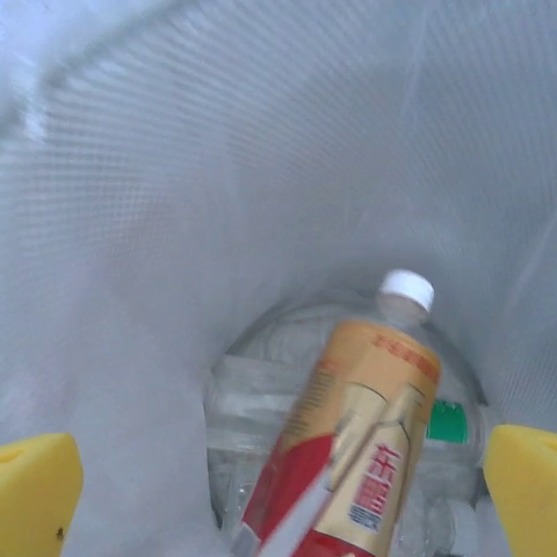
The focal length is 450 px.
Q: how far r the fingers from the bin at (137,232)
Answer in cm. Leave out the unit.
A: 12.4
